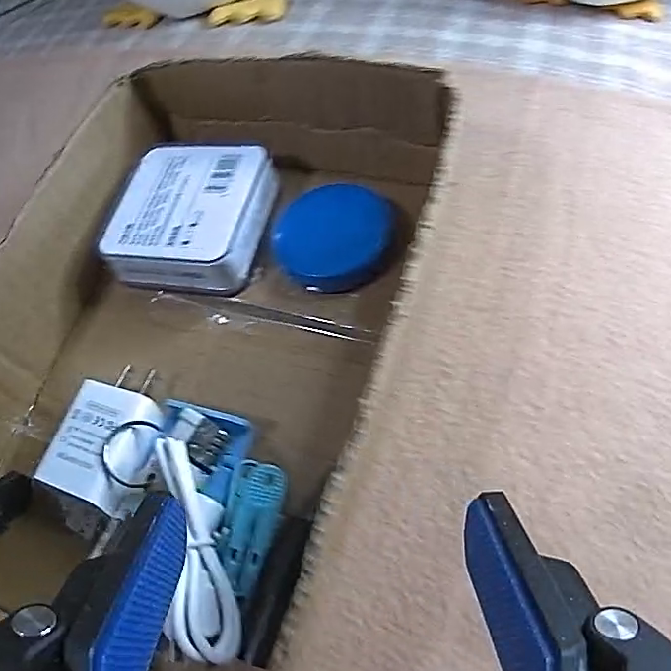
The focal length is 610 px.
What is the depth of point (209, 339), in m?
0.256
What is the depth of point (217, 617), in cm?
17.4
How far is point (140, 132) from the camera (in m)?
0.287
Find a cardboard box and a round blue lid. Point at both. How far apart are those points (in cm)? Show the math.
Cardboard box: pixel (284, 359), depth: about 24.3 cm
Round blue lid: pixel (333, 234), depth: about 24.4 cm
Gap across the image: about 5.4 cm
Depth gap = 24.4 - 24.3 = 0.1 cm
Distance = sqrt(gap across the image^2 + depth gap^2) = sqrt(5.4^2 + 0.1^2) = 5.4 cm
